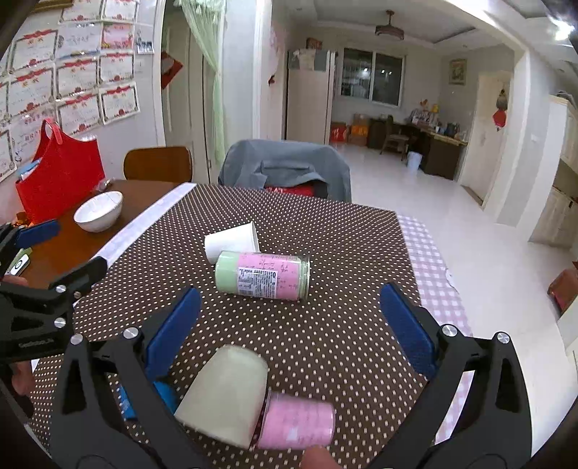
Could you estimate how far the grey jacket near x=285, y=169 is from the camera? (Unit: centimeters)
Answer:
Maybe 83.6 cm.
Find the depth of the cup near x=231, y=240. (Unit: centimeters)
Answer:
I'd estimate 35.9 cm.
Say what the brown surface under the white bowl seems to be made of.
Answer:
Wood, by the look of it
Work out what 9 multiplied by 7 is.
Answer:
9 multiplied by 7 is 63.
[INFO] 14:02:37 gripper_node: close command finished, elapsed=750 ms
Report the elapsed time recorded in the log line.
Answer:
750 ms
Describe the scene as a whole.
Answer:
A table with a dark, white-dotted cover stands in a bright room, with several cup-like items lying on it and black gripper parts reaching in from both sides. A grey garment is draped over a chair at the far end, and a red bag and a white bowl sit on a wooden surface to the left. Behind the table, a pale shiny floor leads to another area with a window and a dark desk.
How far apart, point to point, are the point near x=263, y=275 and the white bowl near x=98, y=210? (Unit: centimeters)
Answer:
My estimate is 56.6 cm.
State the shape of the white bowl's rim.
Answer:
The rim of the white bowl is round.
